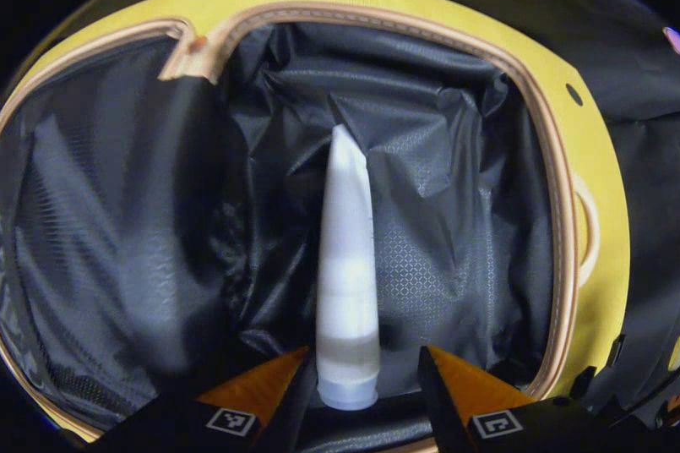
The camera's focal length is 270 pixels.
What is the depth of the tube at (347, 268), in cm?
13.7
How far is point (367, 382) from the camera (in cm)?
11.8
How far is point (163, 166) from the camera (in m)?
0.074
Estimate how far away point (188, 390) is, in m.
0.071
